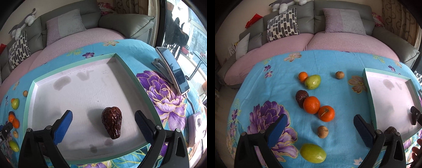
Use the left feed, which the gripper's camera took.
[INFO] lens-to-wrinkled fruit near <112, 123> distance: 11.1 cm
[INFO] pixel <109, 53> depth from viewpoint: 27.3 cm
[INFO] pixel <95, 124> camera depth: 13.5 cm
